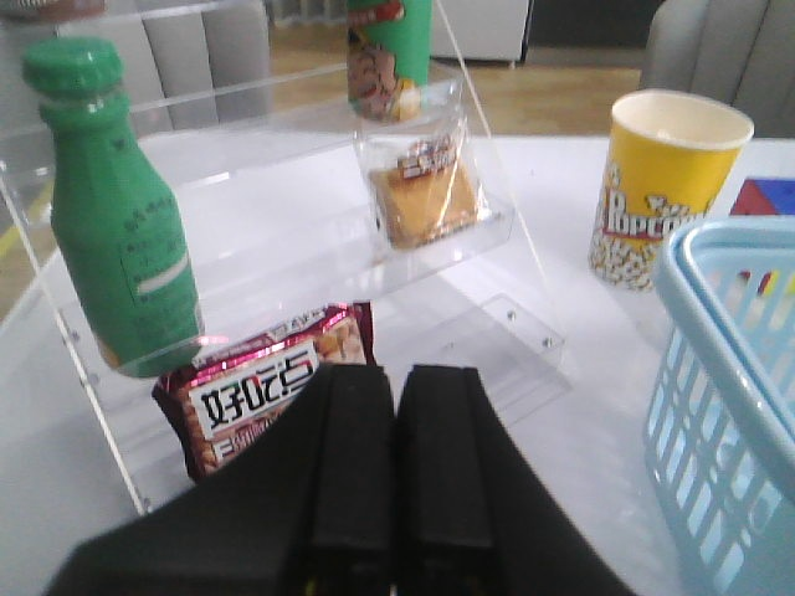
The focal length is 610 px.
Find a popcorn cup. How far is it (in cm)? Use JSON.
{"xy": [677, 142], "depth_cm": 50.8}
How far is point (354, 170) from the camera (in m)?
0.825
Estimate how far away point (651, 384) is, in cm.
53.1
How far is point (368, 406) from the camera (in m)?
0.100
